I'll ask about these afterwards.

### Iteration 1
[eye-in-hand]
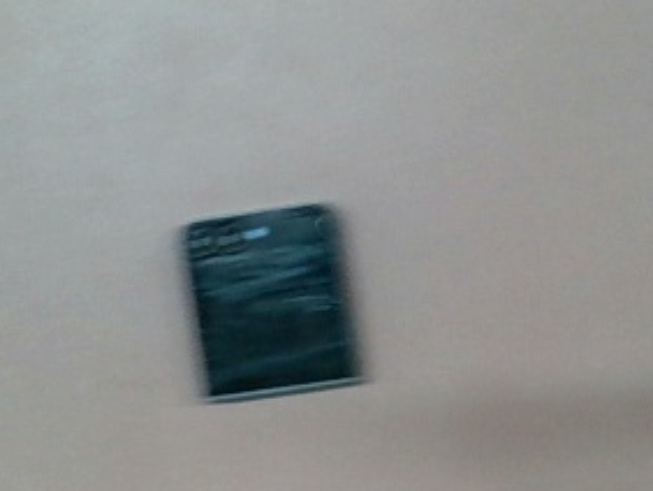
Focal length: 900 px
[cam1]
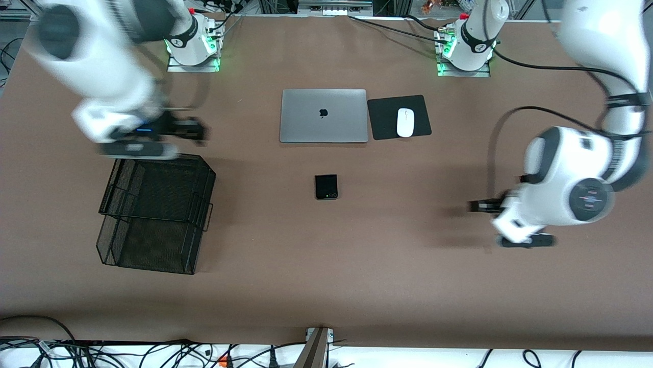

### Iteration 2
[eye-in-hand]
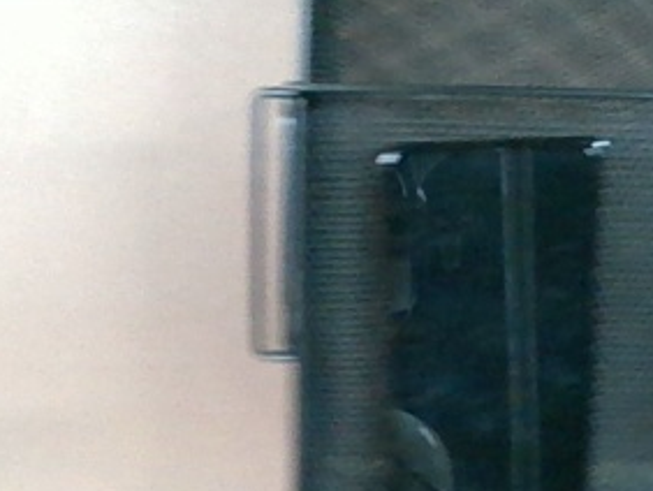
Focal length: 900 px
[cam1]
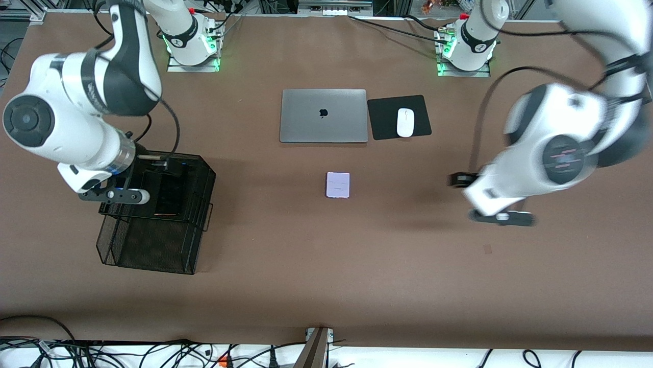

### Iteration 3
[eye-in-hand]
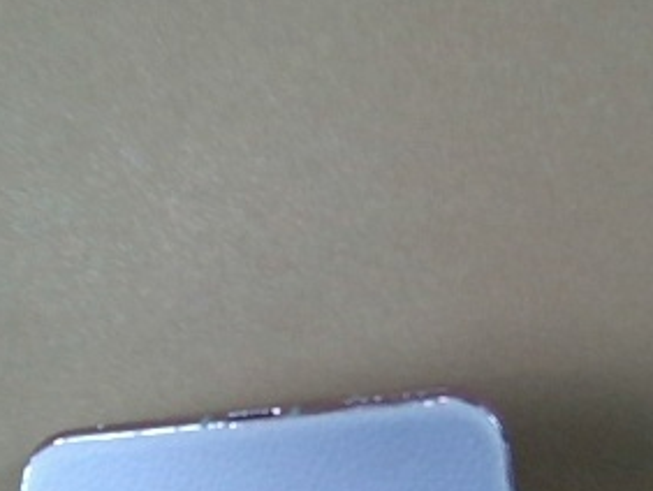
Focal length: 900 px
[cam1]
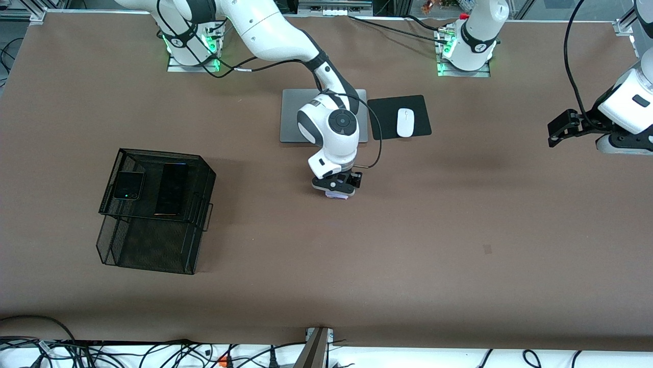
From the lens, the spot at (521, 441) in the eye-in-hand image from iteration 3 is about 5.8 inches away.
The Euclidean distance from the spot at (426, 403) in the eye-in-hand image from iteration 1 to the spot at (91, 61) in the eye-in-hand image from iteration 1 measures 8.7 inches.
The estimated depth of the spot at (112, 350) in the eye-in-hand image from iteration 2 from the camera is 17.7 inches.
